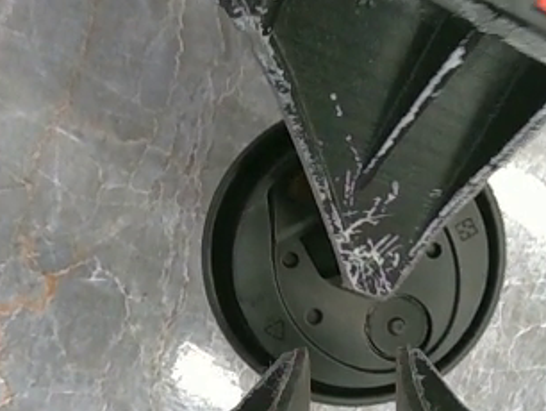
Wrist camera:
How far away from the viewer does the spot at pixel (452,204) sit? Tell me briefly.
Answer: 16.2 cm or so.
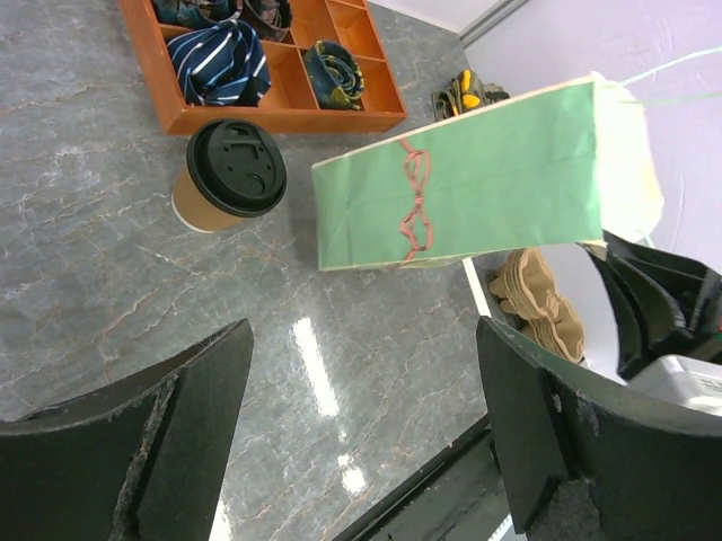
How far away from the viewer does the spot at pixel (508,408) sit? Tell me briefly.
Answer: 11.5 cm or so.
